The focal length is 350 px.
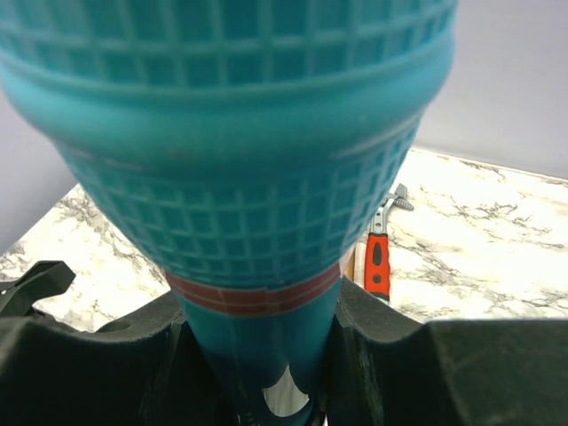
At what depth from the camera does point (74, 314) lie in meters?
0.54

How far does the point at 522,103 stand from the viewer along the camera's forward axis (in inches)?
20.03

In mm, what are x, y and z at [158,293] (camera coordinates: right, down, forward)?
(-199, 122, 540)

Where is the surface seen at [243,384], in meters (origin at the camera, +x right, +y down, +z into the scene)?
(-0.011, 0.042, 0.086)

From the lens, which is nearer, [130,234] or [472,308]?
[130,234]

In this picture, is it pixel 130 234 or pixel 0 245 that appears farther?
pixel 0 245

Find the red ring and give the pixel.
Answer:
(257,302)

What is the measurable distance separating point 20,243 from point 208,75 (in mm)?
785

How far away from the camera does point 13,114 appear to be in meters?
0.63

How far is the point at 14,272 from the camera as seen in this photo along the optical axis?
0.61 m

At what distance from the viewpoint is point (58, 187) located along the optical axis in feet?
2.42

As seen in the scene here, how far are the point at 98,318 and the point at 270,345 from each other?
552 mm

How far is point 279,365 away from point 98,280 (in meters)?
0.58

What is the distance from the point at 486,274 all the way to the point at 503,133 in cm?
23.9

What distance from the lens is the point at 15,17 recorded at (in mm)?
37

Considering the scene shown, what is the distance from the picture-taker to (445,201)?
565 mm

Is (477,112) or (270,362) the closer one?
(270,362)

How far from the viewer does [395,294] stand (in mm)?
484
